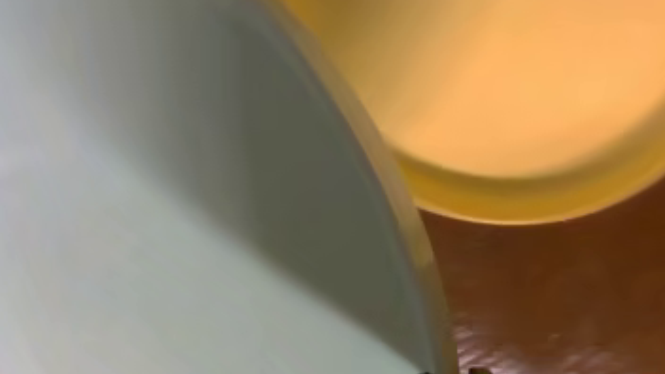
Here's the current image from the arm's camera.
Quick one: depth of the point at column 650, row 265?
249 mm

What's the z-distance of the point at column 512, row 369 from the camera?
271 mm

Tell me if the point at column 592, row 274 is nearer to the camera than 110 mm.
Nope

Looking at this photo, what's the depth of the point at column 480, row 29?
239 mm

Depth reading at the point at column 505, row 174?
249 mm

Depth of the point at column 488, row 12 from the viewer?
236 mm

